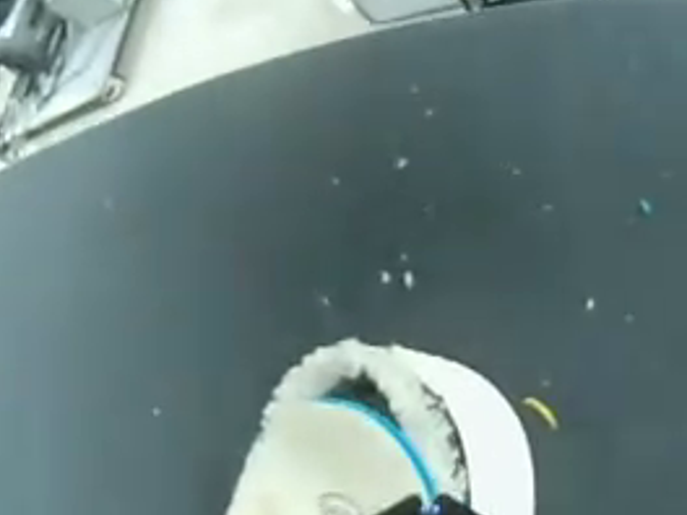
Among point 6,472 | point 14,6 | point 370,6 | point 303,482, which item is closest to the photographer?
point 303,482

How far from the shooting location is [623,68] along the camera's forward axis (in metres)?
0.167

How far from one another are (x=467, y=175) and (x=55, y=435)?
0.898ft

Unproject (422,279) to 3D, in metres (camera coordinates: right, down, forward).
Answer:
(0.027, 0.008, 0.188)

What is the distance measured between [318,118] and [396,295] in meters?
0.085

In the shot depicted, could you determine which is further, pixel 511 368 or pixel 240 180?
pixel 240 180

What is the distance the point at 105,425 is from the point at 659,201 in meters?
0.272

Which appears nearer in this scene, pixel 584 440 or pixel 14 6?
pixel 584 440

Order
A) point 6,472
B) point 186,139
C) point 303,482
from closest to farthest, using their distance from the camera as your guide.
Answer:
point 303,482 < point 186,139 < point 6,472

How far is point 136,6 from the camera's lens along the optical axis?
1672 mm

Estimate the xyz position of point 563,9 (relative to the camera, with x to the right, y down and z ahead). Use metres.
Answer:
(0.079, -0.097, 0.182)

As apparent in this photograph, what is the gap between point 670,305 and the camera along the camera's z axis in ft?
0.476

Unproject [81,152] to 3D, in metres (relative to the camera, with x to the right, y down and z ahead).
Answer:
(-0.171, -0.070, 0.324)

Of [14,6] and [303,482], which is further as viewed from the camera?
[14,6]

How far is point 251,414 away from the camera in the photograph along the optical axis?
21.4 cm

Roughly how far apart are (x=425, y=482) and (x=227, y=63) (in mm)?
1412

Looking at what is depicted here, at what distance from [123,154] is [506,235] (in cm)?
22.3

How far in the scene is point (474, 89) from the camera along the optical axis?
193 mm

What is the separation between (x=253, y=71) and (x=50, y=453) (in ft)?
0.814

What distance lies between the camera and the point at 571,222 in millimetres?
166

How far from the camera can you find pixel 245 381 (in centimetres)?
21.8

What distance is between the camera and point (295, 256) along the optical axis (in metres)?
0.217

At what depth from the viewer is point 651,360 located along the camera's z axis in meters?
0.145
